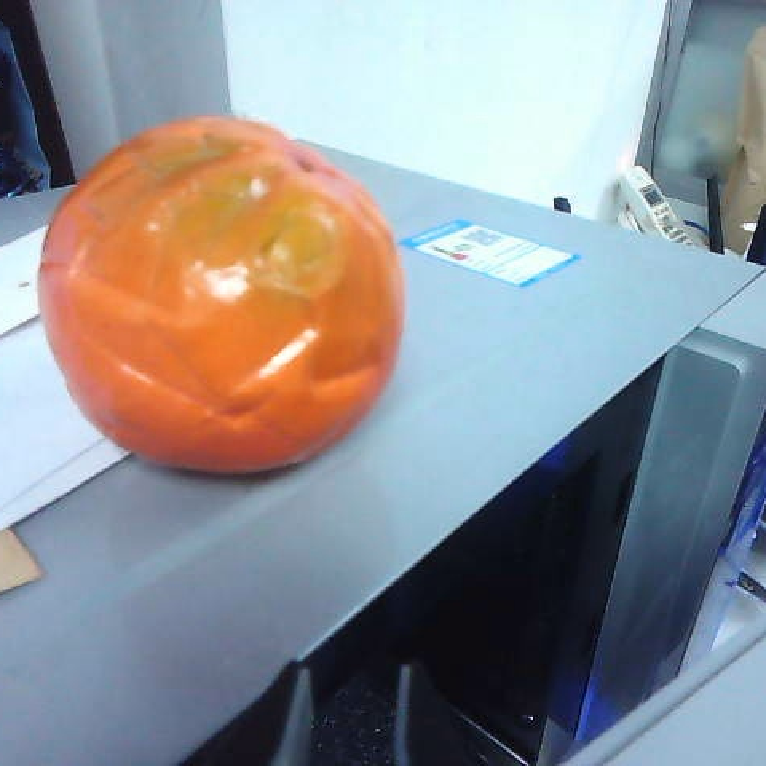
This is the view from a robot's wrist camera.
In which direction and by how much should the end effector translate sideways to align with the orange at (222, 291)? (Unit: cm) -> That's 3 cm to the left.
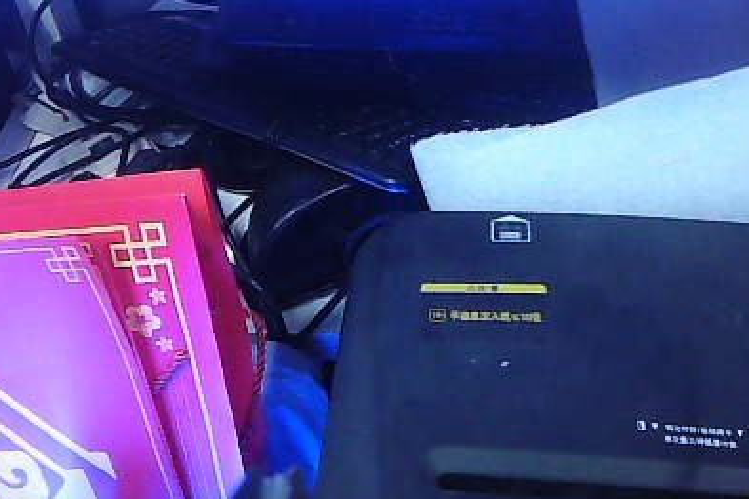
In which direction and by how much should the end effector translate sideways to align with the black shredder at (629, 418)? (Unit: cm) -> That's 13 cm to the right.
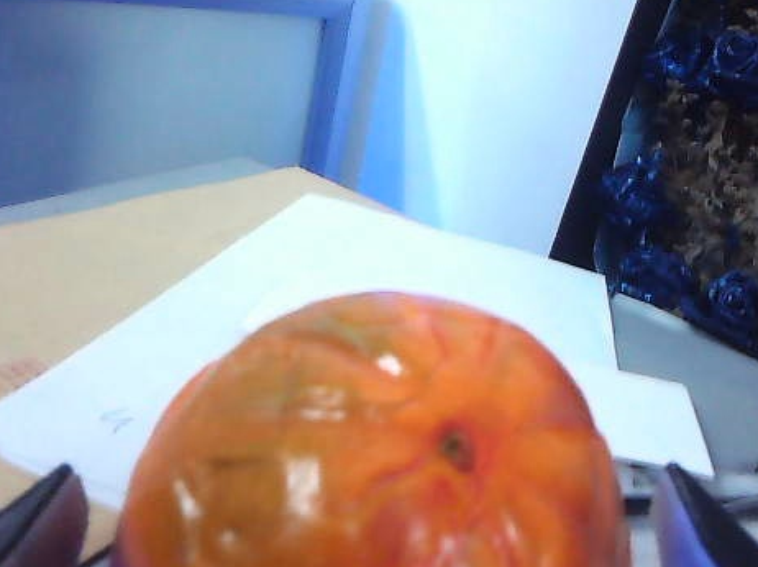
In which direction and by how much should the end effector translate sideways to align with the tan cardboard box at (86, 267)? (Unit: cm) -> That's 12 cm to the left.
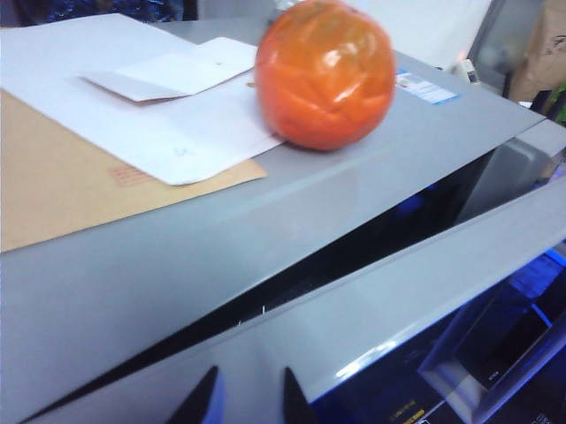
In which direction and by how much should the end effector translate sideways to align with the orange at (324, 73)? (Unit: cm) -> That's 2 cm to the right.
